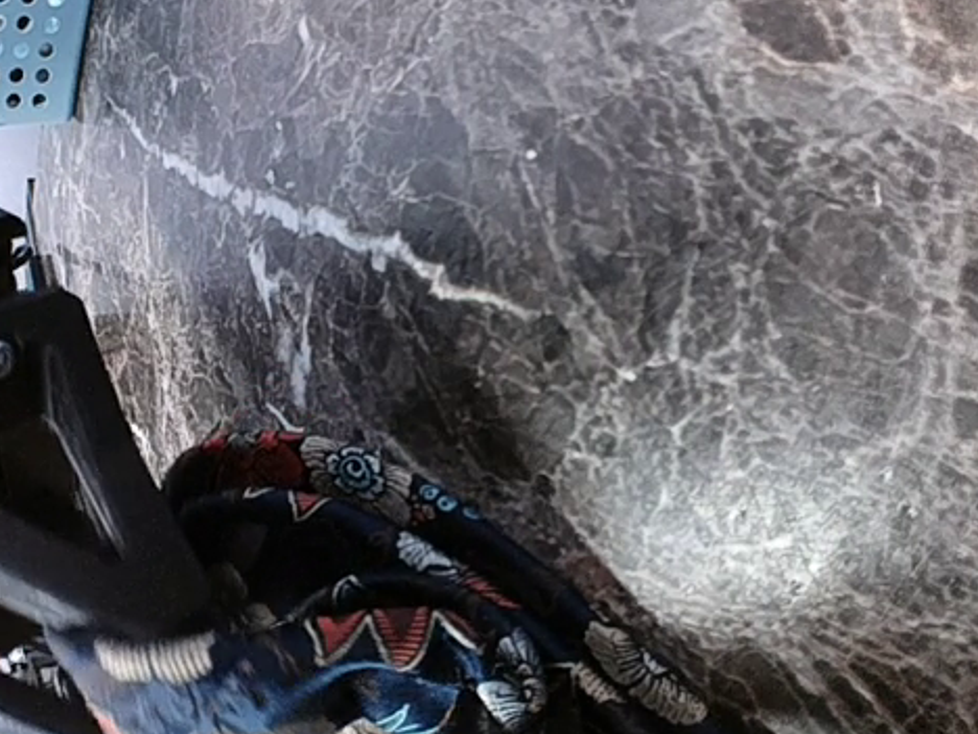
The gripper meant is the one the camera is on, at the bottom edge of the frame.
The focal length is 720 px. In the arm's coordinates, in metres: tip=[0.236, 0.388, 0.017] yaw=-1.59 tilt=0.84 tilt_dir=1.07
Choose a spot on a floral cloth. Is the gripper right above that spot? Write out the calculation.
Floral cloth: pixel (373, 597)
Where the gripper would land: (554, 691)
Gap right in the image ≈ -0.015 m
Gap up in the image ≈ 0.019 m
Image right, in the arm's axes = (cos(yaw), sin(yaw)) = (cos(-1.59), sin(-1.59)) = (-0.019, -1.000)
Image up, in the arm's axes = (-sin(yaw), cos(yaw)) = (1.000, -0.019)
Move = gap right × image right + gap up × image up = -0.015 × (-0.019, -1.000) + 0.019 × (1.000, -0.019) = (0.019, 0.015) m
Goal = tip + move = (0.236, 0.388) + (0.019, 0.015) = (0.255, 0.403) m
Distance to move = √(0.019² + 0.015²) = 0.024 m
Lined up (within 0.02 m)? 0.024 ≥ 0.02, so no
